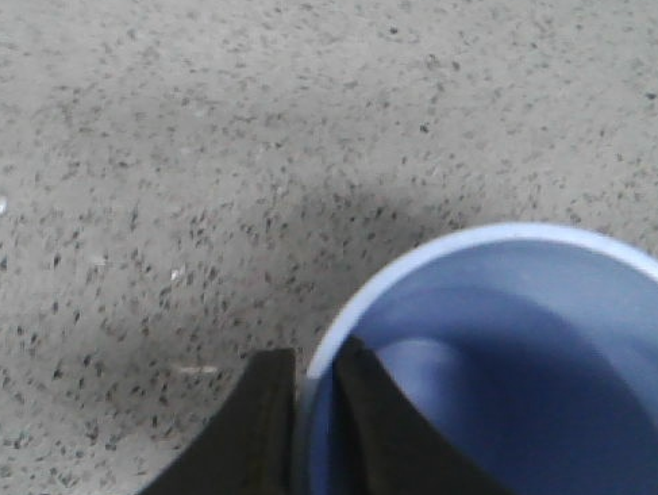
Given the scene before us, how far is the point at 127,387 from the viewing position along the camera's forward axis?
0.20m

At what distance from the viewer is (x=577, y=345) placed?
14.3cm

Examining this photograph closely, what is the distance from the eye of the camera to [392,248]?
215mm

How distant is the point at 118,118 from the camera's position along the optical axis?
8.37 inches

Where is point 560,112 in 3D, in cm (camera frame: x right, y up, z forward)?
(7.9, 4.6, 22.9)

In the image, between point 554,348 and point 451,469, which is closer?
point 451,469

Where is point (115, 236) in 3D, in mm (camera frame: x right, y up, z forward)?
(-67, 4, 206)

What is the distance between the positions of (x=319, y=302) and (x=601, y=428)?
9.3 cm

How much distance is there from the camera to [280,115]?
21.8cm

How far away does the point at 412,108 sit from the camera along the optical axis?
8.81 inches

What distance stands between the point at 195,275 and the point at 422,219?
0.07 metres

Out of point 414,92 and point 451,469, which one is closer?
point 451,469

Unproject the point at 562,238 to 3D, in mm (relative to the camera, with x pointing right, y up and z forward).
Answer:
(39, 1, 112)

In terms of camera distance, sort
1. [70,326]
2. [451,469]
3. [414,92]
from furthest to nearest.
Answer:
1. [414,92]
2. [70,326]
3. [451,469]

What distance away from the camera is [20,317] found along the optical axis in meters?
0.20

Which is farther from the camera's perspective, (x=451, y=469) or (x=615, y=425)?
(x=615, y=425)

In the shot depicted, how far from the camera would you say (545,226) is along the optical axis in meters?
0.11

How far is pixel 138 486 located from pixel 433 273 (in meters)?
0.12

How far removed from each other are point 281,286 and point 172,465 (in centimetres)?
13.0

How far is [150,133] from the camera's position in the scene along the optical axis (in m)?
0.21

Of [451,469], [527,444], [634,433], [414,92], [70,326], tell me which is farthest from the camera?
[414,92]

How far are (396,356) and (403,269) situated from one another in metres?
0.08

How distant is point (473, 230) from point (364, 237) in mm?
102
